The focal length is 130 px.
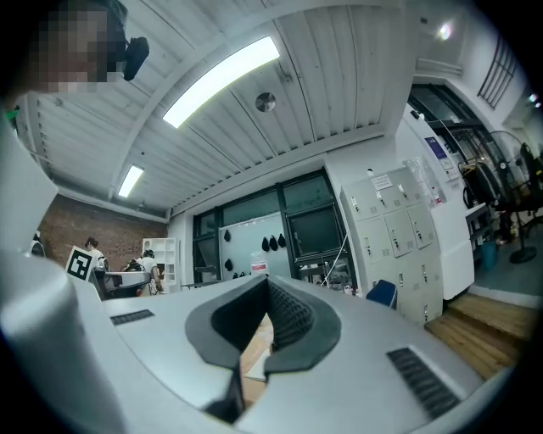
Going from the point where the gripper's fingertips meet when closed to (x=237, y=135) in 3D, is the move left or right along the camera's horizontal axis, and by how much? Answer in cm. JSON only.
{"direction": "left", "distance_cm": 45.9}

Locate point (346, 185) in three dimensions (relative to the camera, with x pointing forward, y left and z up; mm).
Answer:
(1303, -874, 322)

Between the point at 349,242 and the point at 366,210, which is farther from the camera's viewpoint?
the point at 349,242

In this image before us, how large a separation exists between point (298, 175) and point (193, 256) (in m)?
3.449

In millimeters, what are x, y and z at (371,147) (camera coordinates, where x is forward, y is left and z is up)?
(1643, -1680, 1100)

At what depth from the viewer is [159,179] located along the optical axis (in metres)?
2.210

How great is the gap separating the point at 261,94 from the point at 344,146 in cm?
164.9

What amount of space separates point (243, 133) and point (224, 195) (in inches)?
57.84

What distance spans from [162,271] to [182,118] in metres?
3.625

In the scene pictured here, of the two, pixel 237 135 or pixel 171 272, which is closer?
pixel 237 135

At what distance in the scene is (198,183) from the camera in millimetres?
2666

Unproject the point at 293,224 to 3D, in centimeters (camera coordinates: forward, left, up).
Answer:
(235.2, -44.6, -19.5)

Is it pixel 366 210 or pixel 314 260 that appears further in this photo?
pixel 314 260

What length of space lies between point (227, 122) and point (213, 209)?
2.367 m

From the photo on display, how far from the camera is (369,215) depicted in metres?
1.130

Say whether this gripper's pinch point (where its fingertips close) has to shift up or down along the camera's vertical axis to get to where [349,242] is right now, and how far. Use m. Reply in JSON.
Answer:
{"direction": "down", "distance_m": 0.367}

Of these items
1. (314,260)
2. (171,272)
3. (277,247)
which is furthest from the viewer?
(171,272)

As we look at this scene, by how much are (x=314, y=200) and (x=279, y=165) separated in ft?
2.996

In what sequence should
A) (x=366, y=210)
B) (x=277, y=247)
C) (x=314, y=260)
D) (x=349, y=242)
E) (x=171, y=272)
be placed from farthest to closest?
(x=171, y=272), (x=277, y=247), (x=314, y=260), (x=349, y=242), (x=366, y=210)

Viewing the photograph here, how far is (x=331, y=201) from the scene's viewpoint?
201.1 cm

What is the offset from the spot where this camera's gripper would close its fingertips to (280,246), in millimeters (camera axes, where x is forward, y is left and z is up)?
(2161, -210, -536)

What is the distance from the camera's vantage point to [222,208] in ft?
10.626

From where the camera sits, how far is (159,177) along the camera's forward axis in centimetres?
216.5

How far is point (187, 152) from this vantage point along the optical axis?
180.1 centimetres

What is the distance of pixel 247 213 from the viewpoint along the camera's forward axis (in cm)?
289.9

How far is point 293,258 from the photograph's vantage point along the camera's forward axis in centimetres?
205.0

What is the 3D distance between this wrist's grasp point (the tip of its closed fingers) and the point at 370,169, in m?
1.761
